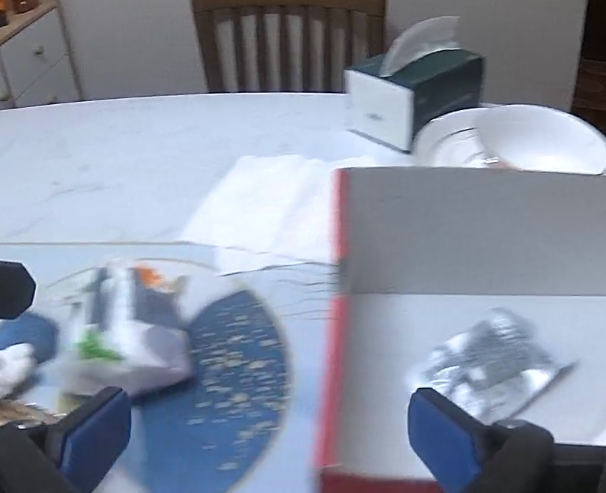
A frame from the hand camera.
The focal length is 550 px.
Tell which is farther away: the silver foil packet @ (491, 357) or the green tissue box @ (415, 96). The green tissue box.
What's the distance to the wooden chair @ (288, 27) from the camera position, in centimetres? Roughly 124.4 cm.
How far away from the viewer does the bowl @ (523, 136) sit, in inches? Roughly 17.6 in.
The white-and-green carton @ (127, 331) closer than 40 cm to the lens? Yes.
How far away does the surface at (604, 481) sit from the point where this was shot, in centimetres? Roughly 7.0 cm.
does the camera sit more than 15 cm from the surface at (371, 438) Yes.
